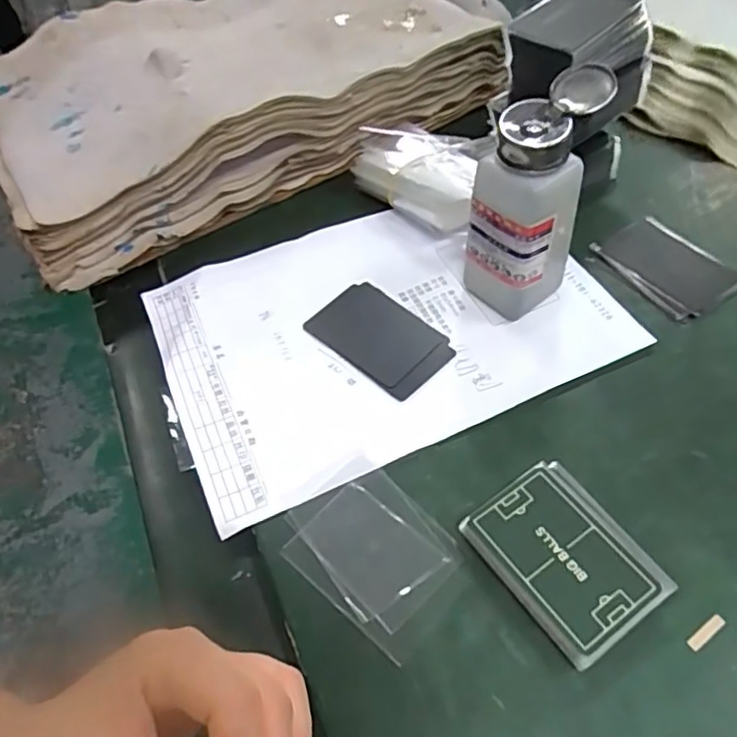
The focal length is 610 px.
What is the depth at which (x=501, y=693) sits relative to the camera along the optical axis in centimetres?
27.6

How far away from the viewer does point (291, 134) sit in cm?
48.5

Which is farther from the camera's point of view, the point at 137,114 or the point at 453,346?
the point at 137,114

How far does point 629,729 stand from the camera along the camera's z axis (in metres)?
0.26

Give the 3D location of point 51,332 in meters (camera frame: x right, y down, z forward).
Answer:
(-0.770, -0.085, 1.506)

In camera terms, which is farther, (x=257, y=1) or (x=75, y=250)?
(x=257, y=1)

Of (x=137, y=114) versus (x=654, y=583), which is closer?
(x=654, y=583)

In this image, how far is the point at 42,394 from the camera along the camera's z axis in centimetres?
142.4

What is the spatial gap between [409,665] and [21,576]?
3.708 feet

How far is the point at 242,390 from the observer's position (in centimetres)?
39.1

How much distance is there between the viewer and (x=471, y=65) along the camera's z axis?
53.5 cm

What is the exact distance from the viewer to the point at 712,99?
515 mm

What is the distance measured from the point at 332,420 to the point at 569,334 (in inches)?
6.59

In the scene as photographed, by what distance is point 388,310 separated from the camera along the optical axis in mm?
430

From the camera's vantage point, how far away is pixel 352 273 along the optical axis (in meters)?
0.45

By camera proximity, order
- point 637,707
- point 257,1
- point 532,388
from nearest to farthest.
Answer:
1. point 637,707
2. point 532,388
3. point 257,1

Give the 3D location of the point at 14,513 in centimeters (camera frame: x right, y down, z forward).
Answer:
(-71.6, 29.6, 124.1)

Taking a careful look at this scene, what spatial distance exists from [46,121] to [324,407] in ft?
1.11

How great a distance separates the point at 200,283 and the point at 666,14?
0.55 m

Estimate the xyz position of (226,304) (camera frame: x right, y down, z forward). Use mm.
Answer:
(-101, -45, 440)

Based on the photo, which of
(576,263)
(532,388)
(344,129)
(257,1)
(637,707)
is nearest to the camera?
(637,707)

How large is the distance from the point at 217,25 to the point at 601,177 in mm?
374

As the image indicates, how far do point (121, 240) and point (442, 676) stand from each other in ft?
1.21
